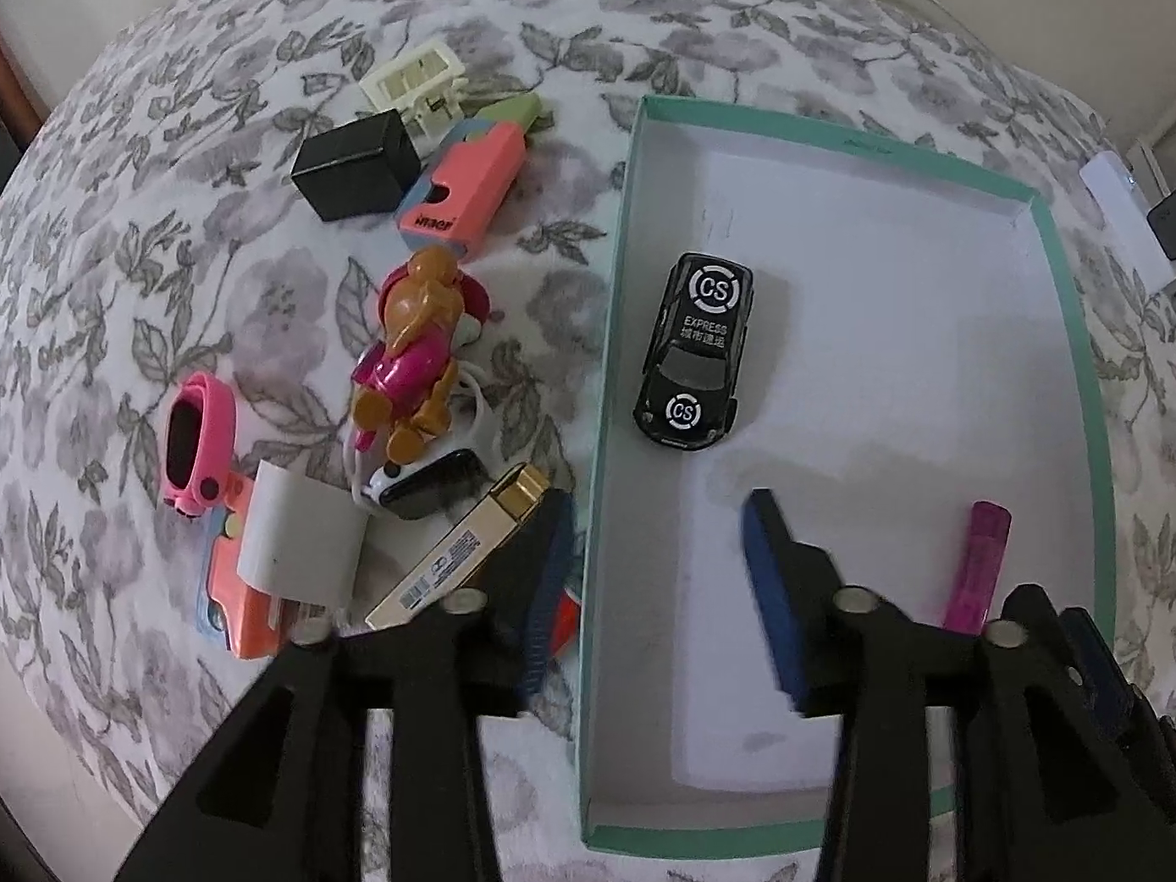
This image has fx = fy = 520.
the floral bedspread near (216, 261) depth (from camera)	19.8 cm
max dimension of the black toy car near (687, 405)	6.8 cm
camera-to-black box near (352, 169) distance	18.3 cm
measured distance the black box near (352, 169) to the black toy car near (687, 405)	17.1 cm
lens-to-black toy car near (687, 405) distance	17.4 cm
